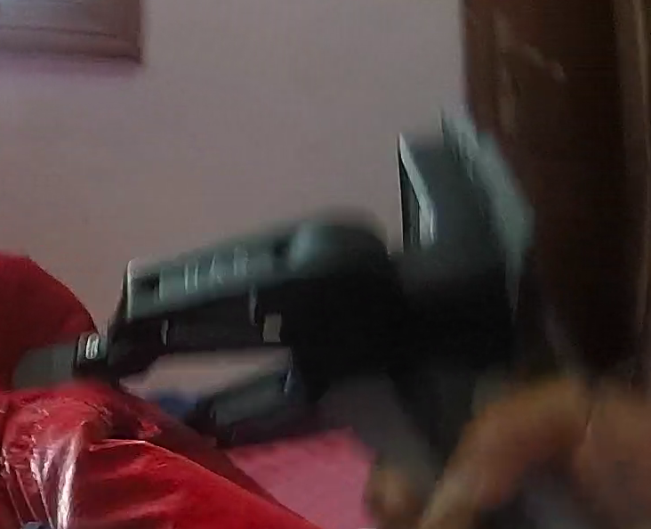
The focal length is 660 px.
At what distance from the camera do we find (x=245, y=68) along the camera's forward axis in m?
0.665

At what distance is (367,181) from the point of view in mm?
777

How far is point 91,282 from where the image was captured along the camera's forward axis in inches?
20.86

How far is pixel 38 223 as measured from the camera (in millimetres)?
498

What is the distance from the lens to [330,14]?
748mm

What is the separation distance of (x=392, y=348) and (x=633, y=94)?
1201 mm

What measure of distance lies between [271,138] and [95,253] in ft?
0.762

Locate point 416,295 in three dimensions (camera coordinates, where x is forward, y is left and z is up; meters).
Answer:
(0.240, -0.032, -0.010)

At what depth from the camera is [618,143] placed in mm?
1240

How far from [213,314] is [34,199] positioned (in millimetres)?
327

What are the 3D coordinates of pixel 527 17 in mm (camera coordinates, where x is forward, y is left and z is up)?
(1024, -339, 410)

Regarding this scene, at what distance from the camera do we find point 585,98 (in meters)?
1.151

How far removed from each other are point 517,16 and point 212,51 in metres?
0.586

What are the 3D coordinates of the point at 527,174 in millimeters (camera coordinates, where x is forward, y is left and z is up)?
(1008, -312, 144)

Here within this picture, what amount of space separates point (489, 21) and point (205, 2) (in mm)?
489

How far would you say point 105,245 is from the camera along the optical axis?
1.769 feet

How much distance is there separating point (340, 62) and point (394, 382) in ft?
1.866

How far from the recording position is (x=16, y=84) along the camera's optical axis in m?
0.490
